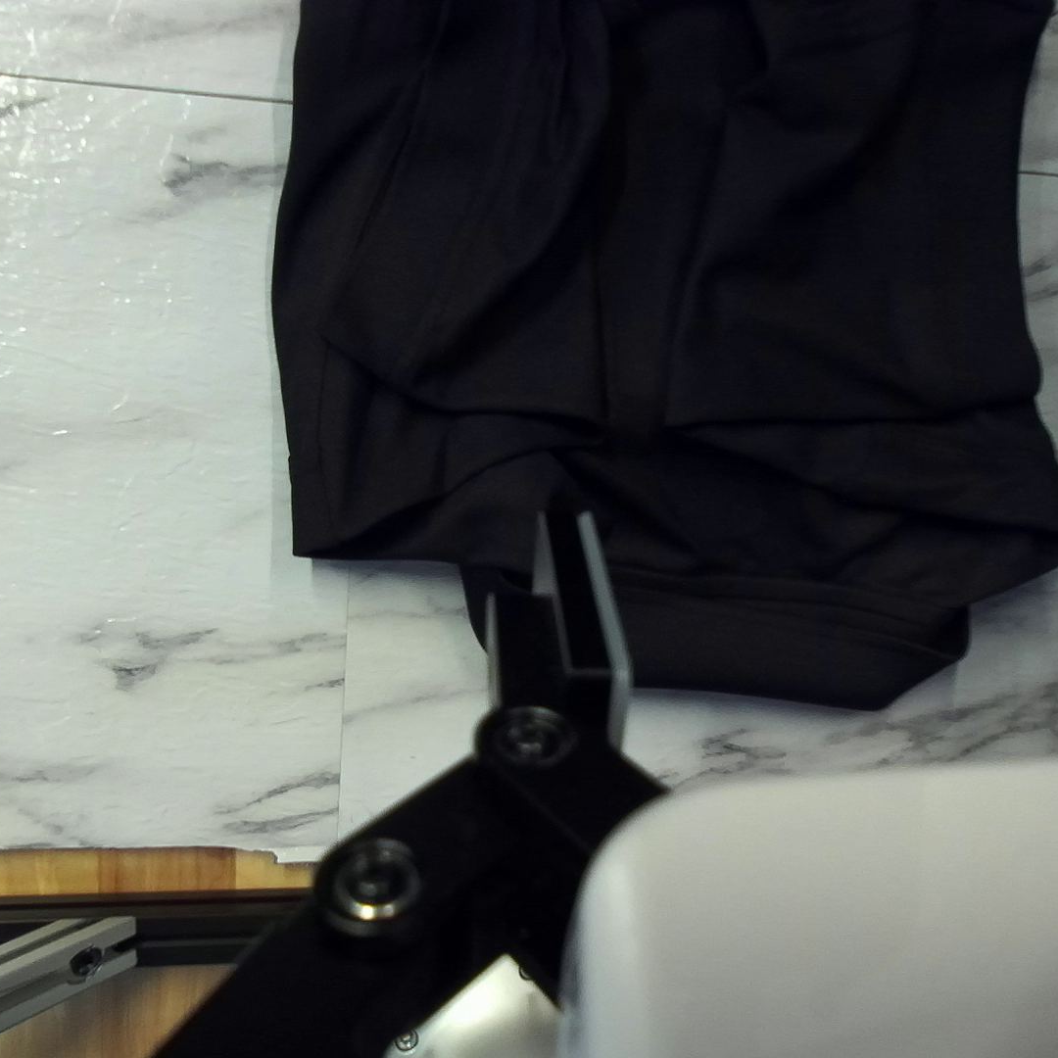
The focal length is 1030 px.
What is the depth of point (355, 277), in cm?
35.5
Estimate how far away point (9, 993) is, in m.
0.340
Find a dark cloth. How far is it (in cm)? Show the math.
Position in the image: (650, 307)
Opposite edges: (278, 354), (1035, 354)
Size in pixels = 1035 − 278 = 757 px
True size ≈ 27.7 cm
Depth = focal length × true size / size in pixels = 1030 × 27.7 / 757 = 37.7 cm
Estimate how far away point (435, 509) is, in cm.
36.1
